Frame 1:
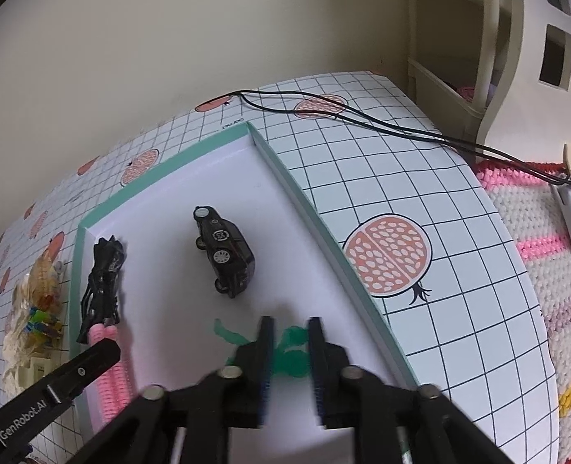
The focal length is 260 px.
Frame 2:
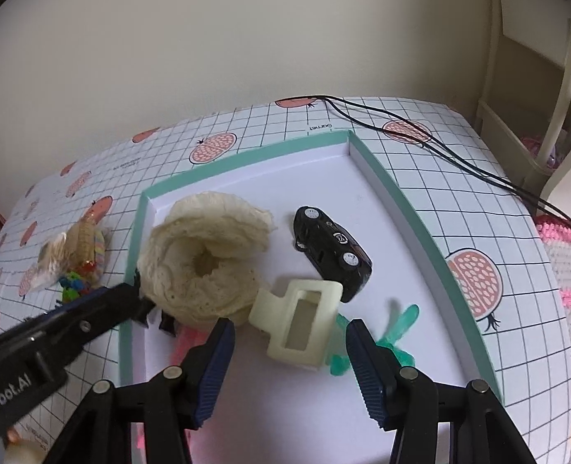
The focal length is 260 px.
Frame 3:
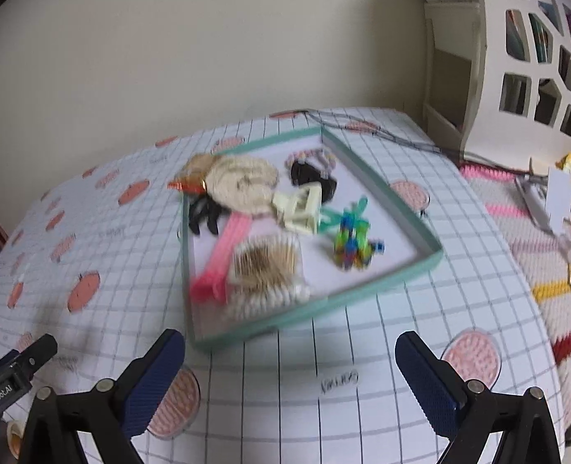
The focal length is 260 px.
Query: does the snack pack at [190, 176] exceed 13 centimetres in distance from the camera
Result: Yes.
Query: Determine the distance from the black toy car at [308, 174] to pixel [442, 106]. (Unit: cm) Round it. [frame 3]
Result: 50 centimetres.
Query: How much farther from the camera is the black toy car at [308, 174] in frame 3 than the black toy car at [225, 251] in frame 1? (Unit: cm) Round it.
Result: 14 centimetres.
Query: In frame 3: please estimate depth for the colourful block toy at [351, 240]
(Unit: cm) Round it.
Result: 20 centimetres.
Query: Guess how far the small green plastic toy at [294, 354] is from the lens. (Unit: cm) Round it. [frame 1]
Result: 14 centimetres.
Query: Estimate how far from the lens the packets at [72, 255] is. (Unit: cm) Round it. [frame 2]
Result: 20 centimetres.
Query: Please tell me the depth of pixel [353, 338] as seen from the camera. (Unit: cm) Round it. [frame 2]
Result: 10 centimetres.
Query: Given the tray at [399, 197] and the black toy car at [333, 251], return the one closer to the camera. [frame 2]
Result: The black toy car.
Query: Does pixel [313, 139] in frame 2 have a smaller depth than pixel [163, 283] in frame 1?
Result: No.
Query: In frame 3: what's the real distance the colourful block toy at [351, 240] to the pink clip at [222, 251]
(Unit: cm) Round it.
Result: 12 centimetres.
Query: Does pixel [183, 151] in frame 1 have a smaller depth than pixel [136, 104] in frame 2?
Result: Yes.
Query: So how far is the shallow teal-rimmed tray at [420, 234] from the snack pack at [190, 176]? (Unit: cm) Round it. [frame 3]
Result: 27 centimetres.
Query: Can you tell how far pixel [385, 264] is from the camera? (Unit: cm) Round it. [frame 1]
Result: 17 centimetres.
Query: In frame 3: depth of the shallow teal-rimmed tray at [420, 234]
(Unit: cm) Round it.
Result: 23 centimetres.
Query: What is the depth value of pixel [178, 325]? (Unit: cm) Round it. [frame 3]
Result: 22 centimetres.
